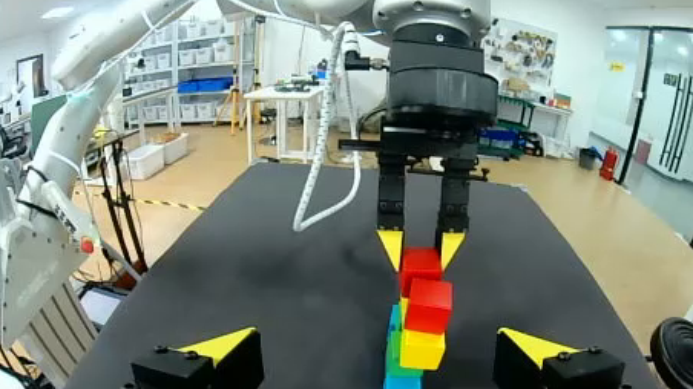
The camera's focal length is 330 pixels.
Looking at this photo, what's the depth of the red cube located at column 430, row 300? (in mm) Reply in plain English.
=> The range from the camera to the red cube located at column 430, row 300 is 223 mm.
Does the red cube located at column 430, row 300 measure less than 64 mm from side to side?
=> yes
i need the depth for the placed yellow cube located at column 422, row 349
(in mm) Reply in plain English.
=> From the lens, the placed yellow cube located at column 422, row 349 is about 225 mm away.
